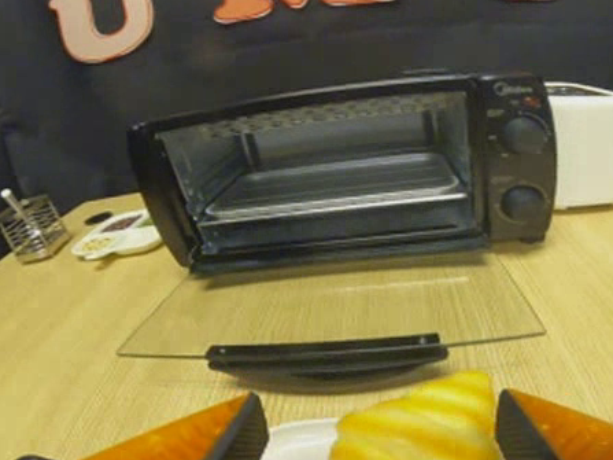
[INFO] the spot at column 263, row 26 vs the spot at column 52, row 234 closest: The spot at column 52, row 234
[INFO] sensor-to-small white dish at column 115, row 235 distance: 22 inches
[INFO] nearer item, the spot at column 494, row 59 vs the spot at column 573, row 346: The spot at column 573, row 346
